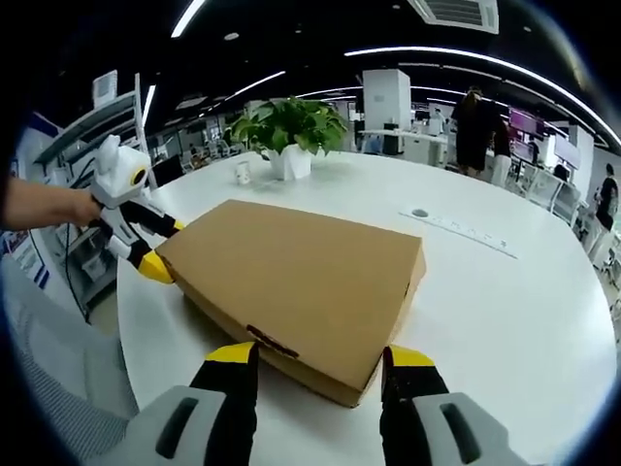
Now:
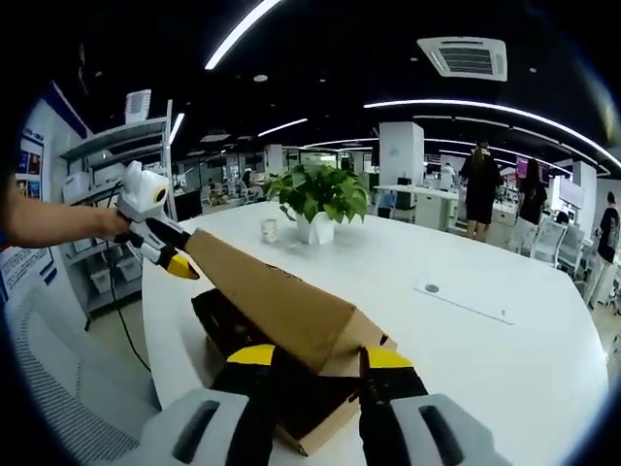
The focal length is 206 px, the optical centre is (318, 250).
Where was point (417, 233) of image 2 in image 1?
[402, 166]
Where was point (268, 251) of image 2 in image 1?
[241, 192]
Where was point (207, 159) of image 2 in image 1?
[185, 126]
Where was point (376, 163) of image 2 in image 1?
[361, 110]
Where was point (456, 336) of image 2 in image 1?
[453, 264]
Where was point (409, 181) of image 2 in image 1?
[396, 126]
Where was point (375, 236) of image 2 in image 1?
[356, 169]
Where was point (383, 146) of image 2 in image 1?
[367, 93]
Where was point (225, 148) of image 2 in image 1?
[203, 111]
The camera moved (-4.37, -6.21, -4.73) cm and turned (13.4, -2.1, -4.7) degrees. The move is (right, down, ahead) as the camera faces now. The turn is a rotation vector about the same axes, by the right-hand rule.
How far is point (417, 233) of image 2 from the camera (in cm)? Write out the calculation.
Match in image 1: (402, 166)
Lens distortion: too large to triangulate
Estimated depth ≈ 88.2 cm
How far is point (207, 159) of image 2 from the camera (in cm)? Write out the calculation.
Match in image 1: (185, 126)
Lens distortion: too large to triangulate
Estimated depth ≈ 549.5 cm
